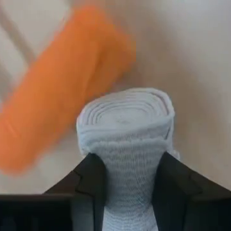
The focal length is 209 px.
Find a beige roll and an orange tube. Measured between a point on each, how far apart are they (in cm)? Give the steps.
Beige roll: at (125, 129), depth ≈ 8.5 cm
Orange tube: at (54, 96), depth ≈ 10.6 cm
Difference in the image plane ≈ 3.7 cm
Depth difference = 10.6 − 8.5 = 2.1 cm
Straight-line distance = √(difference in the image plane² + depth difference²) = √(3.7² + 2.1²) = 4.3 cm
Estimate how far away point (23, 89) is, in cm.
11.0
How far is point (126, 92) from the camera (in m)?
0.10
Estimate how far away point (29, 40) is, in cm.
13.5
